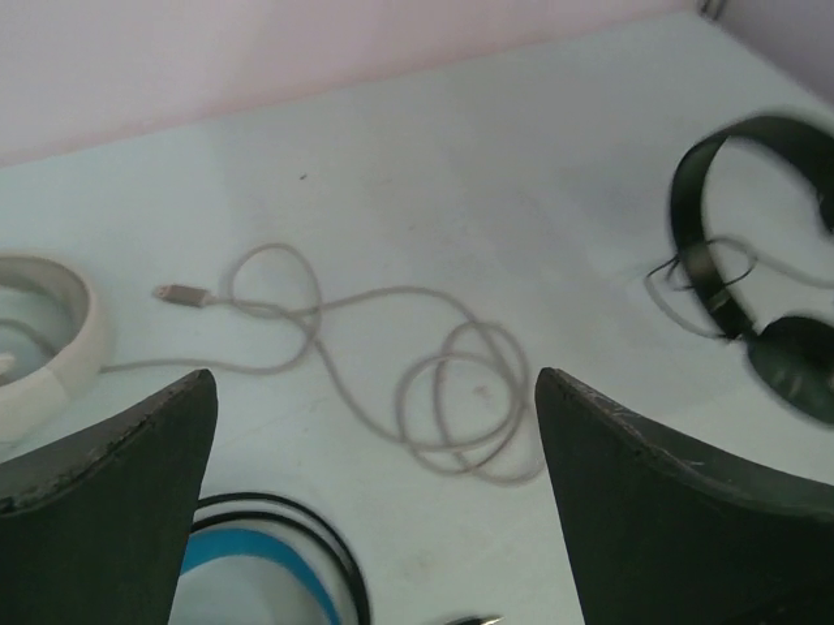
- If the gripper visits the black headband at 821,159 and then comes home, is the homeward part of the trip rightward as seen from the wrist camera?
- No.
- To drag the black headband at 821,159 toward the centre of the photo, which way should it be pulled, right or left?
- Left.
